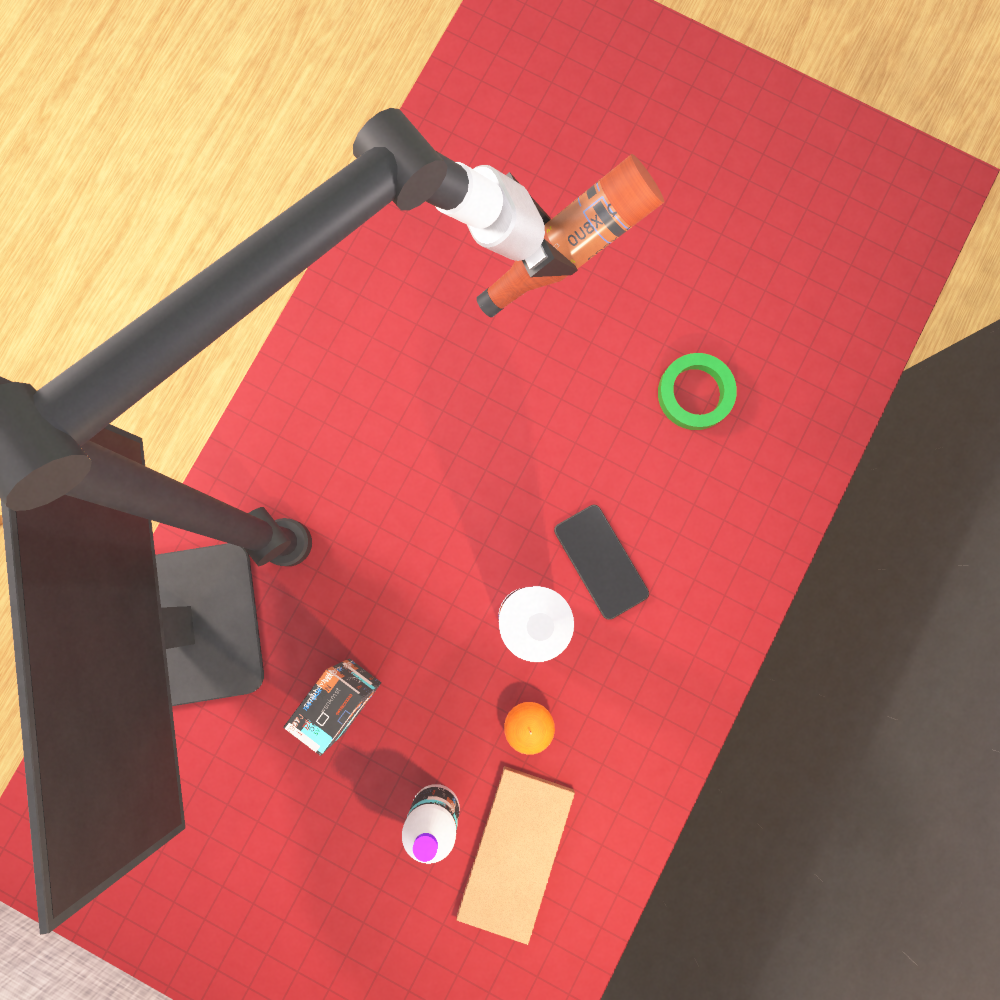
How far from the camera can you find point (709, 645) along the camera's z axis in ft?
3.84

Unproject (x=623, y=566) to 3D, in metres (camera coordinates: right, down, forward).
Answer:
(0.181, 0.098, 1.174)

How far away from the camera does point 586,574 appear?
46.16 inches

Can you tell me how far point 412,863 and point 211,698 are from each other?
1.215ft

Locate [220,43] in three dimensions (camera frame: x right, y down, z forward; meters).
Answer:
(-0.763, -1.246, 2.184)

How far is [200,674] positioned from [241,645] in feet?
0.23

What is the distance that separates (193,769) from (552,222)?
0.89 metres

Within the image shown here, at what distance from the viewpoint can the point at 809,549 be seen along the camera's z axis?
118.7 cm

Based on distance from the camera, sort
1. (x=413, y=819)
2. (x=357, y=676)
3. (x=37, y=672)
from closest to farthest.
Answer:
(x=37, y=672), (x=413, y=819), (x=357, y=676)

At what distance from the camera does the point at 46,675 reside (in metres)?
0.75

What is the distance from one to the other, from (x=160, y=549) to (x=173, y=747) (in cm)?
30.9

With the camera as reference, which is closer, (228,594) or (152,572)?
(152,572)

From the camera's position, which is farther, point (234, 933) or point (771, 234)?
point (771, 234)

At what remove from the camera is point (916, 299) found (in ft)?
4.04

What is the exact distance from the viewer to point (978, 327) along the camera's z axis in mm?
2109

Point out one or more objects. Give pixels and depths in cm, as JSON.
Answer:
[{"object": "phone", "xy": [601, 562], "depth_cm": 117.5}, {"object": "box", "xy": [515, 855], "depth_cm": 111.5}]

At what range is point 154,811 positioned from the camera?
92.7 cm

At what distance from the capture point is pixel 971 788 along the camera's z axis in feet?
3.33
